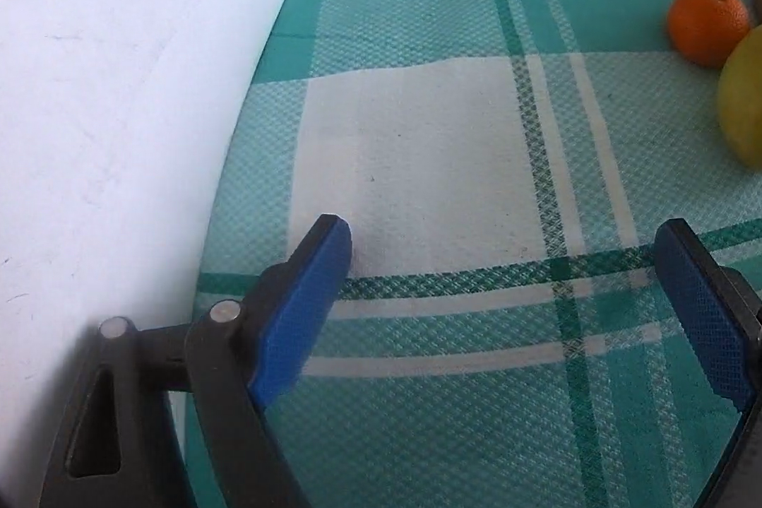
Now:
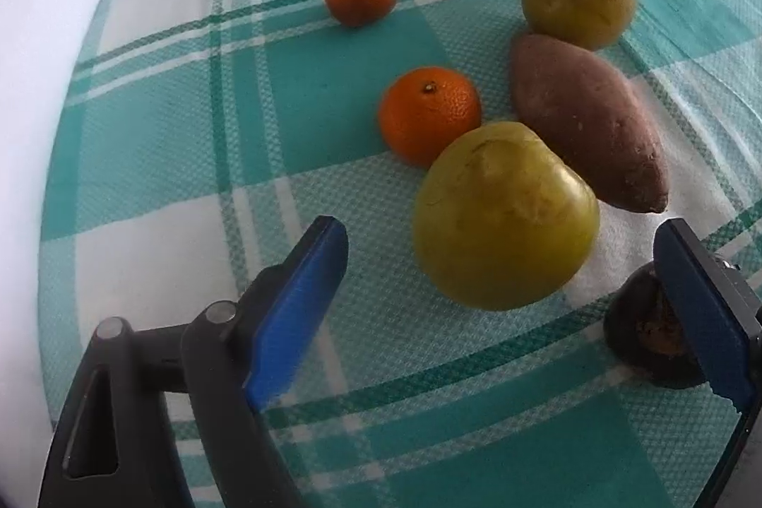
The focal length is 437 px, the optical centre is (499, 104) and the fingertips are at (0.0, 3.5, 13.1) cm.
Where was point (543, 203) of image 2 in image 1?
out of view
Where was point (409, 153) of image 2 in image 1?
[696, 50]
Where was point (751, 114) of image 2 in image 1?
out of view
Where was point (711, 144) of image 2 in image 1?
out of view
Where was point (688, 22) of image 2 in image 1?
out of view
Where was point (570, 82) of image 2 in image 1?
out of view
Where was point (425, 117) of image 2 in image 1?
[719, 17]
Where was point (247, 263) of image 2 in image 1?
[539, 119]
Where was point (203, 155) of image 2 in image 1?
[487, 25]
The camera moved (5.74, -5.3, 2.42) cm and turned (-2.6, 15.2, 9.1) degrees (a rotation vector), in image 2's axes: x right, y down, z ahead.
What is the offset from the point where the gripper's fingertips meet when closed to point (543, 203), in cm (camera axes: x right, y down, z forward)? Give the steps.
Same point in image 1: out of view, so can't triangulate
Depth by eye ~ 10.2 cm
Right of the camera = (x - centre x) * depth / focal length = (543 - 499) * 10.2 / 437 = 1.0 cm
Down from the camera = (y - centre y) * depth / focal length = (203 - 104) * 10.2 / 437 = 2.3 cm
Offset = (right, down, depth) - fingertips = (1.0, 2.3, 10.2) - (0.0, 3.5, 13.1) = (1.0, -1.2, -2.9) cm
Between the fingers? no
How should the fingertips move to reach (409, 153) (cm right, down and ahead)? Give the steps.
Same point in image 1: (696, 50)
Lens distortion: too large to triangulate
Depth by eye ~ 14.0 cm
Right of the camera = (x - centre x) * depth / focal length = (409 - 499) * 14.0 / 437 = -2.9 cm
Down from the camera = (y - centre y) * depth / focal length = (153 - 104) * 14.0 / 437 = 1.6 cm
Offset = (right, down, depth) - fingertips = (-2.9, 1.6, 14.0) - (0.0, 3.5, 13.1) = (-2.9, -1.9, 0.9) cm
Between the fingers? maybe
